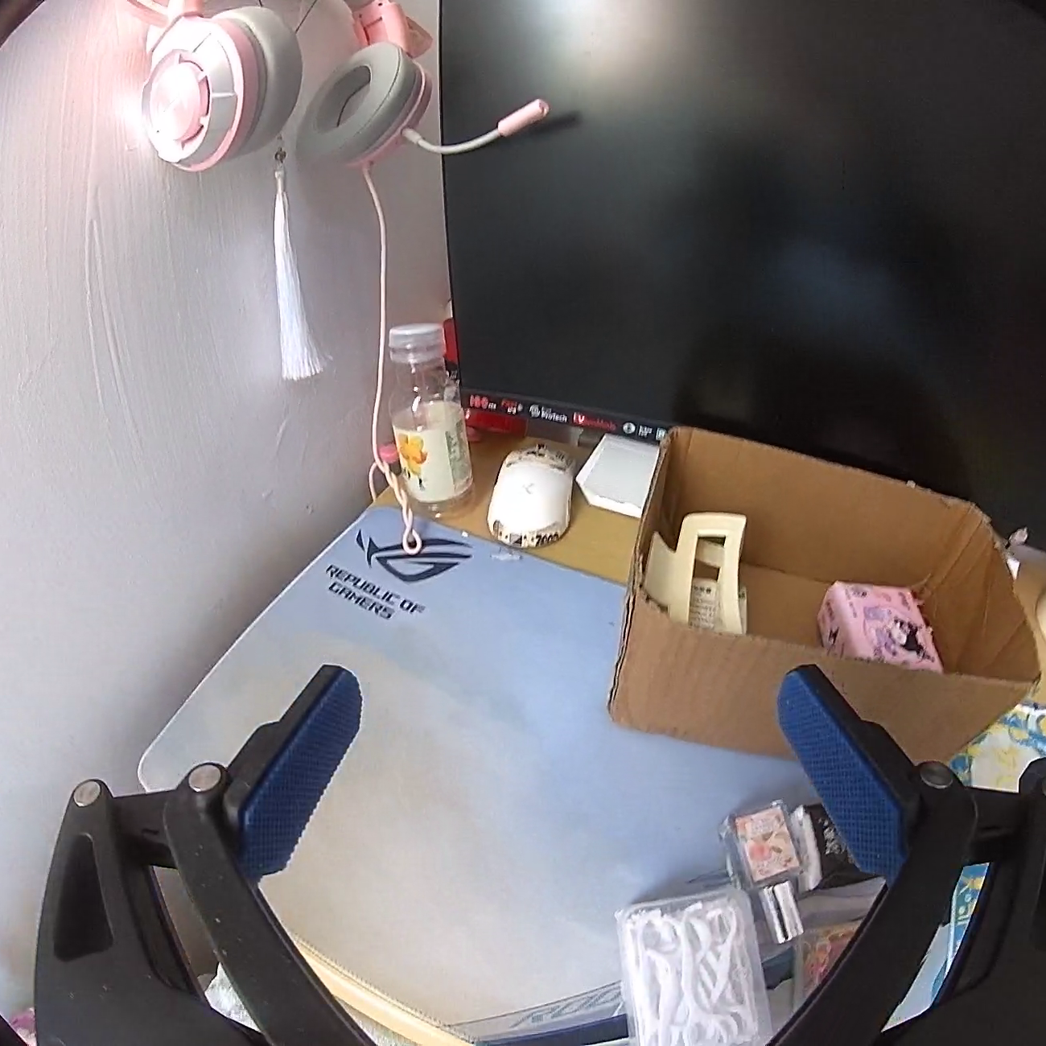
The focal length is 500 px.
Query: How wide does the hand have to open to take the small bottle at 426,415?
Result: 0.054 m
